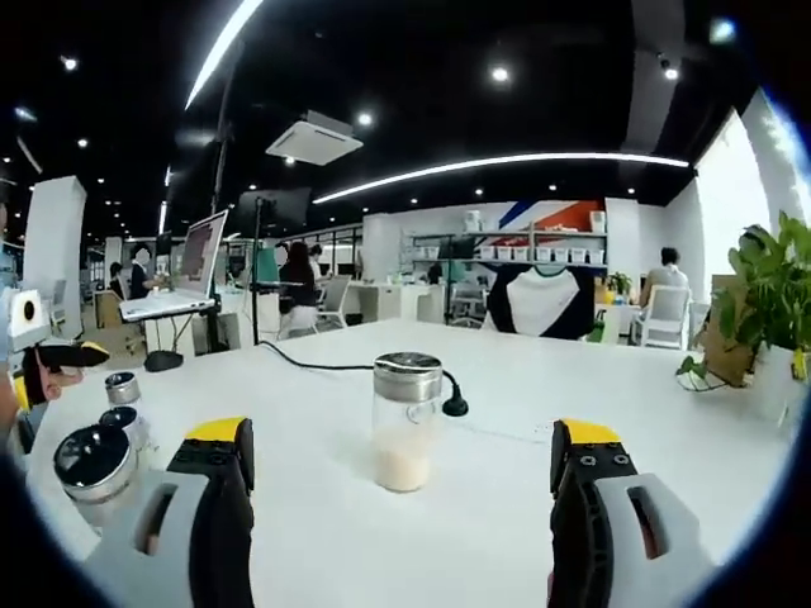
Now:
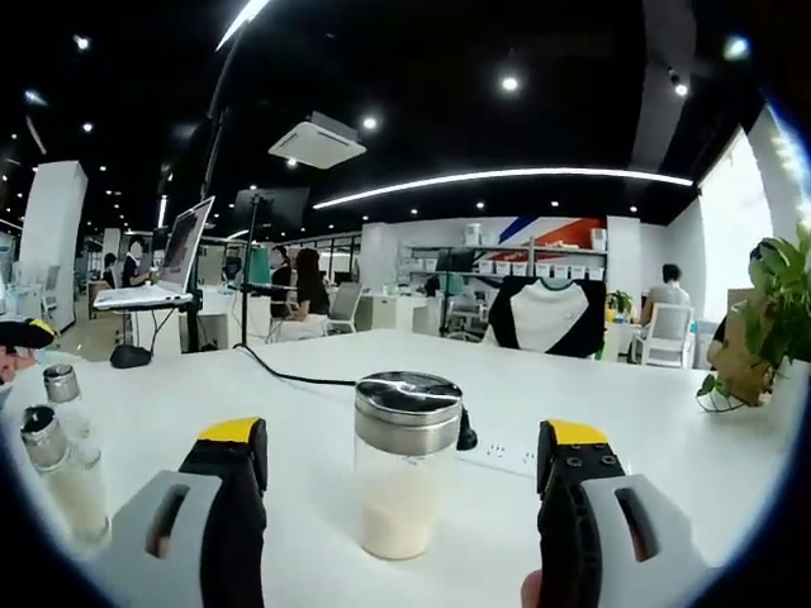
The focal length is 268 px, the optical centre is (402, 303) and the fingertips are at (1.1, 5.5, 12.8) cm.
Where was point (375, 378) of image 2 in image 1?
[385, 358]
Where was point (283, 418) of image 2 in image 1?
[308, 401]
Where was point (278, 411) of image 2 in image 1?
[303, 395]
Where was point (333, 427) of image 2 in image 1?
[353, 404]
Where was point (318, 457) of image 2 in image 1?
[341, 427]
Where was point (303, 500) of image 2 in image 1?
[332, 458]
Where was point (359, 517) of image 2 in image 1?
[374, 462]
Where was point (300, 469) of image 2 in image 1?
[329, 436]
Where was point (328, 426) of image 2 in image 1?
[348, 403]
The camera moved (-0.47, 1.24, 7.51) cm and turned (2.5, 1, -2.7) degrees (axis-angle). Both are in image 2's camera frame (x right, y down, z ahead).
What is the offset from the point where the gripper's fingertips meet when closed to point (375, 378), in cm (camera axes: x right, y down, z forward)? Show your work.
Match in image 1: (385, 358)
Lens distortion: small
Corrected for the turn = (385, 358) rotated by (-2.5, -1, 2.7) degrees = (377, 369)
Parallax in y = 369 - 378 = -9 px, too small to triangulate
Estimated depth ~ 13.6 cm
Right of the camera = (x - centre x) * depth / focal length = (375 - 402) * 13.6 / 268 = -1.4 cm
Down from the camera = (y - centre y) * depth / focal length = (378 - 303) * 13.6 / 268 = 3.8 cm
From the fingertips = (right, down, depth) - fingertips = (-1.4, 3.8, 13.6) - (1.1, 5.5, 12.8) = (-2.5, -1.7, 0.8) cm
Between the fingers? maybe
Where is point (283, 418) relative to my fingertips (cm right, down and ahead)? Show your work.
Match in image 1: (308, 401)
Lens distortion: too large to triangulate
Estimated depth ~ 28.6 cm
Right of the camera ~ -14.7 cm
Down from the camera ~ 14.3 cm
From the fingertips = (right, down, depth) - fingertips = (-14.7, 14.3, 28.6) - (1.1, 5.5, 12.8) = (-15.8, 8.8, 15.8) cm
Between the fingers? no
